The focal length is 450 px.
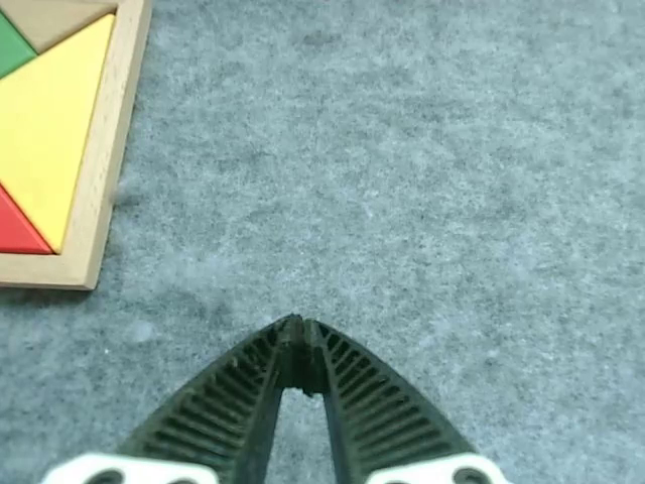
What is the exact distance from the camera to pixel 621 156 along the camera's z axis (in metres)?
0.176

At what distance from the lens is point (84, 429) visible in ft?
0.455

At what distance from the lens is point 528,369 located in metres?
0.150

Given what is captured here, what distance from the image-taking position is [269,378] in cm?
10.1

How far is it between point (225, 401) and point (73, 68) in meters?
0.142

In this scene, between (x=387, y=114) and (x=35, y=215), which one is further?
(x=387, y=114)

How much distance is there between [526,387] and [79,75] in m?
0.190

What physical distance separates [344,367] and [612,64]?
175 millimetres

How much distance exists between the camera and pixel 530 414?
146 millimetres

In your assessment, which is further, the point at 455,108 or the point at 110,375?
the point at 455,108

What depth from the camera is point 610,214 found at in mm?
168

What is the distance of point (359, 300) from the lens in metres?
0.155

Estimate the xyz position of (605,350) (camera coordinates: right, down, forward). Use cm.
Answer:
(9.1, 3.6, 15.3)

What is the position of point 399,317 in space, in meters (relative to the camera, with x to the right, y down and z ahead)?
(0.022, 0.025, 0.154)

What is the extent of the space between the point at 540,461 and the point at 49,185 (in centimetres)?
18.2

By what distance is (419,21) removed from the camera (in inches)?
7.56

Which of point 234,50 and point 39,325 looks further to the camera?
point 234,50

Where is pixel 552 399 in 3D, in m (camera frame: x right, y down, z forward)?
(0.071, 0.051, 0.148)

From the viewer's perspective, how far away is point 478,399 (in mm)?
147

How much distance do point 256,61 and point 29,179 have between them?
93 mm

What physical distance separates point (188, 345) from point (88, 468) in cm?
7.6
